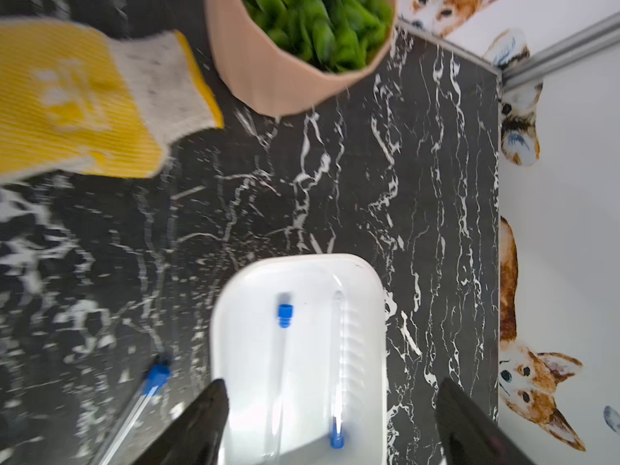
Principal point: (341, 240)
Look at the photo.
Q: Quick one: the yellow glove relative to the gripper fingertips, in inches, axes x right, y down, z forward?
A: [-7.8, -5.8, 4.1]
